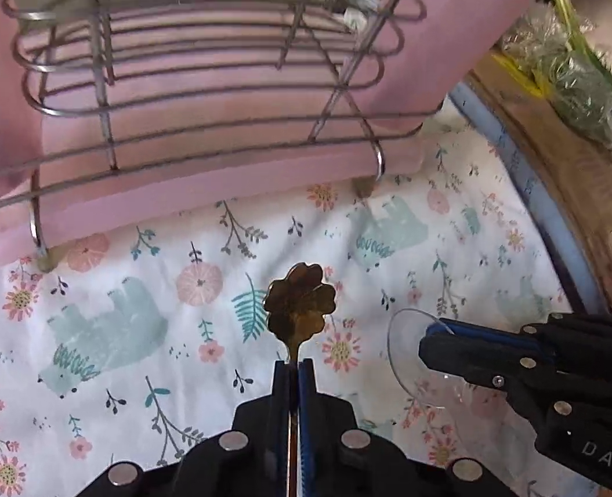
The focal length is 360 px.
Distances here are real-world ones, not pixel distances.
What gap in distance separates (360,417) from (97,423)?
12.3 centimetres

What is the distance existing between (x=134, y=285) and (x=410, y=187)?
186 mm

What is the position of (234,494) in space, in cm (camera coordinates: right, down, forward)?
(-1.6, 5.4, 6.4)

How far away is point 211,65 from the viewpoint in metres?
0.175

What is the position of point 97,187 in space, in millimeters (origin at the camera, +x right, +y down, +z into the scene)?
(-88, -28, 132)

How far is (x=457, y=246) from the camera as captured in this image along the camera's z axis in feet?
0.737

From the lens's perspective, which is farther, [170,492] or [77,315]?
[77,315]

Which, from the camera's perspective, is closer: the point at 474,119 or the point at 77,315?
the point at 77,315

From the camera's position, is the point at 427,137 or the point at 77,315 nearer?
the point at 77,315

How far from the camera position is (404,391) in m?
0.172

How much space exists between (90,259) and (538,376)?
0.203 m

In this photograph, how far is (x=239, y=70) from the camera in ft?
0.595

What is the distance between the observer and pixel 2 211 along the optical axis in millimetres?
111

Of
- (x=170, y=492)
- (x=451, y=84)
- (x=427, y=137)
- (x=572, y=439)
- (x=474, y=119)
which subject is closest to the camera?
(x=170, y=492)

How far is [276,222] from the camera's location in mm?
189

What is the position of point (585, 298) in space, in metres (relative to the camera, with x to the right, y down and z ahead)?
(0.288, 0.044, 0.282)

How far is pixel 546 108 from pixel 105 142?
0.489 m

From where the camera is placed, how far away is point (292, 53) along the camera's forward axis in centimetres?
20.1

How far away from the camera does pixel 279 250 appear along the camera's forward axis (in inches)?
7.19

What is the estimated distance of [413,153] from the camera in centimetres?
20.9

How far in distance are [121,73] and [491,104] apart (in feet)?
1.147

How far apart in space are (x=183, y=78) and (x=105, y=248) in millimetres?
97

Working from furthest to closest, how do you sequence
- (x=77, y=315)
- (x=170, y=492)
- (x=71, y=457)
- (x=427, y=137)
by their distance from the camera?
(x=427, y=137)
(x=77, y=315)
(x=71, y=457)
(x=170, y=492)
